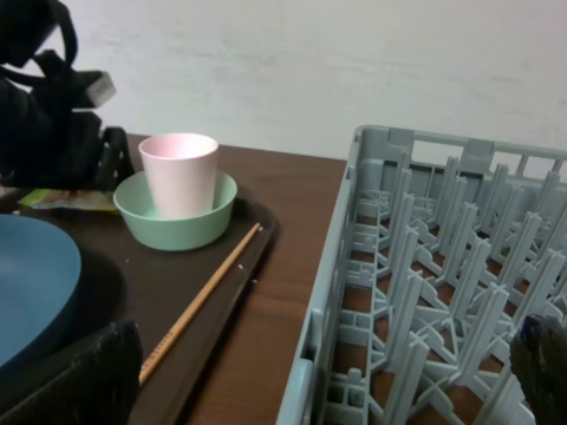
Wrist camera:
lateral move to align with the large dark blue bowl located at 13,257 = Left: 10.6 in
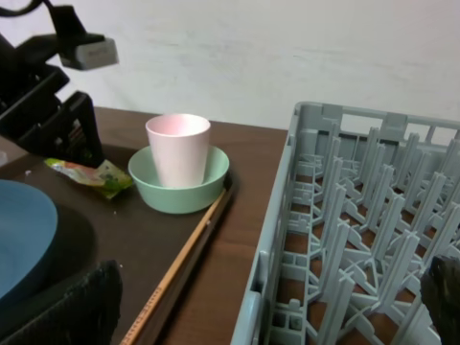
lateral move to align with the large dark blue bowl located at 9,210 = Left: 10.5 in
